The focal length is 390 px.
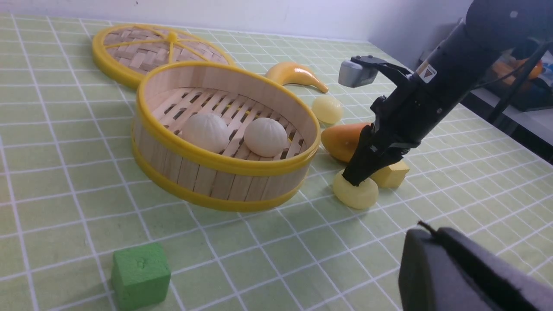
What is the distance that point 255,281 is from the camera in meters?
0.359

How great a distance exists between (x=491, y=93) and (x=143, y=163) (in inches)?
46.83

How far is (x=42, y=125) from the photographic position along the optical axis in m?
0.428

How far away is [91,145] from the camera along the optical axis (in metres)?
0.428

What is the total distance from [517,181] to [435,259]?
2.576 ft

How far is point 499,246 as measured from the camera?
0.551m

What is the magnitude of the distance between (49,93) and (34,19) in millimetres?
215

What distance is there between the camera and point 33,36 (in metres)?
0.566

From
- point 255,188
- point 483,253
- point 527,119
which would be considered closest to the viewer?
point 483,253

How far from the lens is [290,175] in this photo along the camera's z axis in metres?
0.430

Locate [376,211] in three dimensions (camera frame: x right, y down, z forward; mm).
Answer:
(130, 67, 520)

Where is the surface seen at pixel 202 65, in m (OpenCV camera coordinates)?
(-0.102, -0.128, 0.523)

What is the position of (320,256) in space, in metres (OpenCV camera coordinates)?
(0.044, 0.102, 0.415)

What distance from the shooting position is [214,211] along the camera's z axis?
413 mm

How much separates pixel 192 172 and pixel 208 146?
0.041 metres

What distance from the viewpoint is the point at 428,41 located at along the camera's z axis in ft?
4.413

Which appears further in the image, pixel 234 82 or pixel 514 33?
pixel 234 82

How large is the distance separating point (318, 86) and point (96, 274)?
531 millimetres

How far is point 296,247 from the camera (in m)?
0.412

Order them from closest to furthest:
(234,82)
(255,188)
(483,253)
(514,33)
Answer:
(483,253)
(514,33)
(255,188)
(234,82)

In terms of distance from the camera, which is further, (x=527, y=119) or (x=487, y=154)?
(x=527, y=119)

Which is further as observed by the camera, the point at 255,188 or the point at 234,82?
the point at 234,82

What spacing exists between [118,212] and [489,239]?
49.2cm
